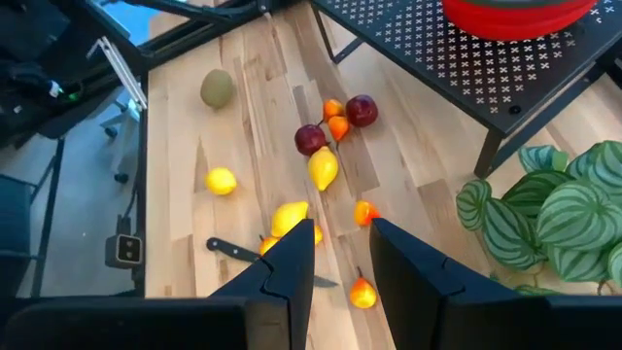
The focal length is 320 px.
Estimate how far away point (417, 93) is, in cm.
47.8
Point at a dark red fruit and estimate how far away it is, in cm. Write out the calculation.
Location: (362, 108)
Endpoints: (347, 118), (375, 104)
Span in the image = √((375 − 347)² + (118 − 104)²) = 31 px
True span ≈ 4.4 cm
Depth = focal length × true span / span in the image = 320 × 4.4 / 31 = 45.4 cm
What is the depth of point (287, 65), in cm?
58.5
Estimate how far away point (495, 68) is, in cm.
30.7
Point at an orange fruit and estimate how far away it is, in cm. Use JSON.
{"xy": [333, 107], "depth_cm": 48.5}
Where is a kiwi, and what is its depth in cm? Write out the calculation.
Location: (217, 87)
Endpoints: (209, 105), (226, 70)
Span in the image = √((226 − 209)² + (105 − 70)²) = 39 px
True span ≈ 7.2 cm
Depth = focal length × true span / span in the image = 320 × 7.2 / 39 = 59.1 cm
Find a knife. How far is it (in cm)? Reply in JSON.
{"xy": [217, 244], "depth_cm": 47.7}
